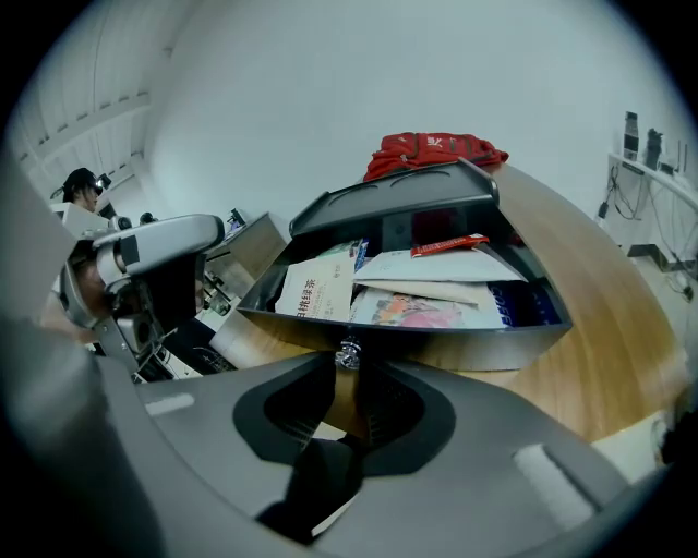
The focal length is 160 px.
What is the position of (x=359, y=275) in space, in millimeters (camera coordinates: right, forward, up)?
(8, 142, 1)

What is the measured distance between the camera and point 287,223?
4.303 ft

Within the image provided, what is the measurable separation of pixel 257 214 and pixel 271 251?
1.230ft

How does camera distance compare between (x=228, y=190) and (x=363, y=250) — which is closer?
(x=363, y=250)

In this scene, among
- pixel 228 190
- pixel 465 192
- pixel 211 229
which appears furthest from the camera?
pixel 228 190

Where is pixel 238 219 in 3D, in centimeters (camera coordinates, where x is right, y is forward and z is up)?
(-109.5, 138.8, 55.3)

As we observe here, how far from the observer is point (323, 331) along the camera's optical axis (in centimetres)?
11.4

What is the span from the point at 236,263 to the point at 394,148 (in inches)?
49.78

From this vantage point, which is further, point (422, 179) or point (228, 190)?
point (228, 190)

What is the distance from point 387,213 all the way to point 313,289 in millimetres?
105

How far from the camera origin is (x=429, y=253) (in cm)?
13.6

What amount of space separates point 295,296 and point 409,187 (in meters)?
0.19

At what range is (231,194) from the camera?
1243mm

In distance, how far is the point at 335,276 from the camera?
0.505 ft

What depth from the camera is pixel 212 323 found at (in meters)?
1.76

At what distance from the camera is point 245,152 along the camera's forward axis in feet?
2.98

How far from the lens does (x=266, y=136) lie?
0.80 m

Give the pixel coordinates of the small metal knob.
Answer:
(347, 354)
